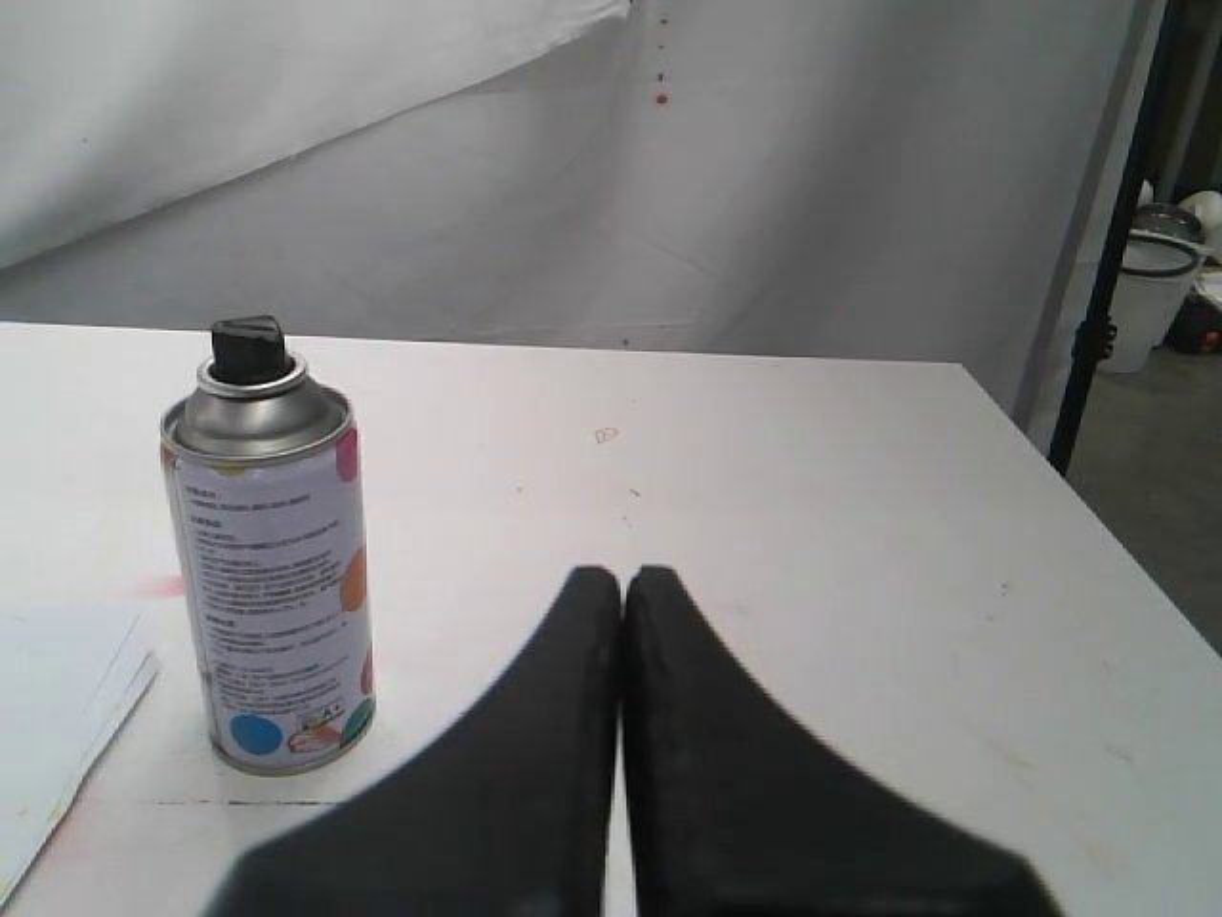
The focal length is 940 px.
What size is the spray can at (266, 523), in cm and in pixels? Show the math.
True size: about 16.4 cm
Edges: (247, 317), (289, 773)
Size in pixels = sqrt((289 - 247)^2 + (773 - 317)^2) = 458 px
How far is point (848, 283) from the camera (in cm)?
100.9
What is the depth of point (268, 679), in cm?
32.1
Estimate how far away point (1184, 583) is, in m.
1.703
